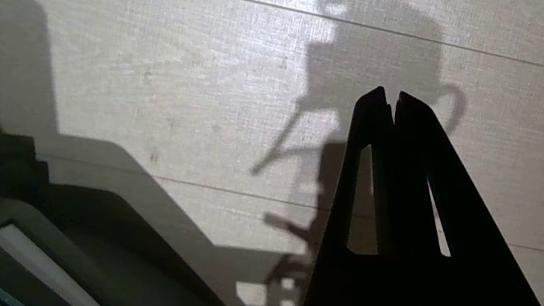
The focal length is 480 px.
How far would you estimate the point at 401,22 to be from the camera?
454 mm

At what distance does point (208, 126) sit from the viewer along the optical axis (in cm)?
51.0

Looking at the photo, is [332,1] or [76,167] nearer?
[332,1]

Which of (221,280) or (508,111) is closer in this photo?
(508,111)

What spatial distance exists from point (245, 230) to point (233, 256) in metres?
0.035

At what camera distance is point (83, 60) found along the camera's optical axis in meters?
0.508

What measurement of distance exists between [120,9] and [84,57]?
0.062 m

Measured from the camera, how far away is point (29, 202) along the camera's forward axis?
0.514m

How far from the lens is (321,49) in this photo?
473 mm

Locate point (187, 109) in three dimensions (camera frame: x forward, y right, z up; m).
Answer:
(0.508, -0.082, 0.045)

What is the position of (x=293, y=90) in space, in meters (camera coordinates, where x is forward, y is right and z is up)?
(0.487, 0.023, 0.064)

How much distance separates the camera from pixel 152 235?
0.553m

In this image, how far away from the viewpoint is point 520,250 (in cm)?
50.3

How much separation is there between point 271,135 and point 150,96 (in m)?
0.127

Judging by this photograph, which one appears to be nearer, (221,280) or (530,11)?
(530,11)

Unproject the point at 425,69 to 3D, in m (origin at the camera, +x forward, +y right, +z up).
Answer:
(0.463, 0.154, 0.084)

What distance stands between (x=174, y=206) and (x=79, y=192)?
0.099 meters

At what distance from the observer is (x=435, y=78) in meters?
0.465

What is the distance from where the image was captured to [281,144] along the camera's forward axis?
50.5cm

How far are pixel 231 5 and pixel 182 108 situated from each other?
0.376ft

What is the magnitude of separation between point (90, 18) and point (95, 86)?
0.066 metres
